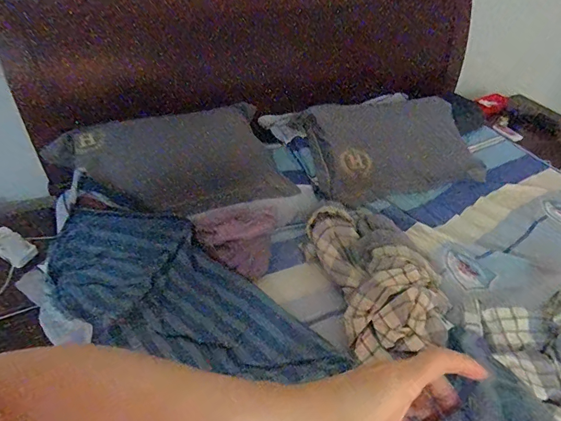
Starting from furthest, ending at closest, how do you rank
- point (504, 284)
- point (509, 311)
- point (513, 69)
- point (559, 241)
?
point (513, 69), point (559, 241), point (504, 284), point (509, 311)

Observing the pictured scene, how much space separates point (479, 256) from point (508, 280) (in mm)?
107

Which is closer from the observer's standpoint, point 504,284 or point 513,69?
point 504,284

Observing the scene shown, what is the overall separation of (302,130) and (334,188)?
24.3cm

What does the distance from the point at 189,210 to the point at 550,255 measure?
1091mm

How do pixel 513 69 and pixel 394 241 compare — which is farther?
pixel 513 69

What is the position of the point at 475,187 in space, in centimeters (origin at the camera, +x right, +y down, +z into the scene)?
(70.5, -8.2, 145.9)

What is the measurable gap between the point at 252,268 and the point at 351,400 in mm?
829

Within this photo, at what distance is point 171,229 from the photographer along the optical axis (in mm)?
1062

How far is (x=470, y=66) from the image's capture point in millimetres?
2039

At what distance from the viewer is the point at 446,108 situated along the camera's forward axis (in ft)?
5.443

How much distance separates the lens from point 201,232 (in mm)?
1070

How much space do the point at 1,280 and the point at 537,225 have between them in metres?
1.579

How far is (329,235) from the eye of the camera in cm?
113.8

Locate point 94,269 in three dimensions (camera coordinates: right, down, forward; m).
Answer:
(-0.470, 0.149, 1.019)

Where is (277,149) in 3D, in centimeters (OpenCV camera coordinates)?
(-1.0, -21.4, 140.6)

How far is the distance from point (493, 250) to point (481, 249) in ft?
0.116

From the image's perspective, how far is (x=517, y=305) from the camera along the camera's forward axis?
1.073 meters

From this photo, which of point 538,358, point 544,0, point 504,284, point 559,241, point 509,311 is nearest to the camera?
point 538,358

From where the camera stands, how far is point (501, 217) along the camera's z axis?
4.479 feet

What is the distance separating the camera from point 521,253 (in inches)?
48.93

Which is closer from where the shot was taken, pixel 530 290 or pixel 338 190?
pixel 530 290

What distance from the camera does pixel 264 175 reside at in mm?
1294
